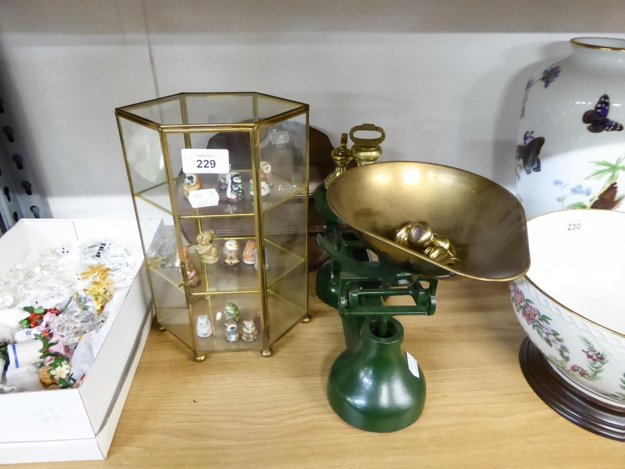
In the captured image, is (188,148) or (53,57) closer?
(188,148)

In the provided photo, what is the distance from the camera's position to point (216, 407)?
0.63m

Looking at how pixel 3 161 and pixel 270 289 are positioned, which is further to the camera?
pixel 3 161

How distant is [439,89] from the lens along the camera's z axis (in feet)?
2.83

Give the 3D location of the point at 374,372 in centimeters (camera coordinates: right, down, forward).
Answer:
(9, 19, 59)

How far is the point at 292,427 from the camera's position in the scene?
1.96ft

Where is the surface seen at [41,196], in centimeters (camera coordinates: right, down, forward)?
(-59, -8, 91)

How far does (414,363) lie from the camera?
62 cm

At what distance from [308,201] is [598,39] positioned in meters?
0.55

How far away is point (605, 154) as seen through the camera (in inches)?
27.0

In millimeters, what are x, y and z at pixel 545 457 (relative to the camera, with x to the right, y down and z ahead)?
(312, 299, 560)

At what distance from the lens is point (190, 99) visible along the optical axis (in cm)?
68

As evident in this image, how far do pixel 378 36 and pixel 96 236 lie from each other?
0.69m

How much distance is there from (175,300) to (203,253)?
4.4 inches

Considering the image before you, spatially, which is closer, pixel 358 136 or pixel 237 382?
pixel 237 382

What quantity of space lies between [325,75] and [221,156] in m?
0.37

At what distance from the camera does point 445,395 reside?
65cm

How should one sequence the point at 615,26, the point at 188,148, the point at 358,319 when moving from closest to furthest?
the point at 188,148 → the point at 358,319 → the point at 615,26

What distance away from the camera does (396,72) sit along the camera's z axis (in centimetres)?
84

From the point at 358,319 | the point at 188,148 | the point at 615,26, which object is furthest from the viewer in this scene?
the point at 615,26

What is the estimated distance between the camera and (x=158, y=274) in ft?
2.29

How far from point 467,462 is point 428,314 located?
204mm

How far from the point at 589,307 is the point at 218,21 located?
84 centimetres
